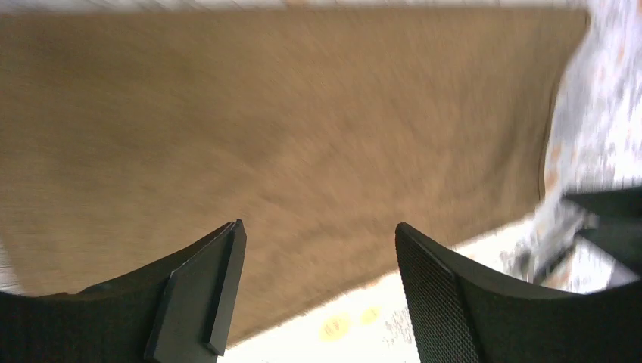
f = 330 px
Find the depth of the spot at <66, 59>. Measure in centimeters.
15.7

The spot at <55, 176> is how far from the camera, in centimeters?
16.9

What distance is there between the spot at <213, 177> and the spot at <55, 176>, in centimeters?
8.0

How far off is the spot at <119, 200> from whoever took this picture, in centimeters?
18.6

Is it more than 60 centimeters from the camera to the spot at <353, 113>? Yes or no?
No.

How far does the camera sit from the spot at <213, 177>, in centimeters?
20.8

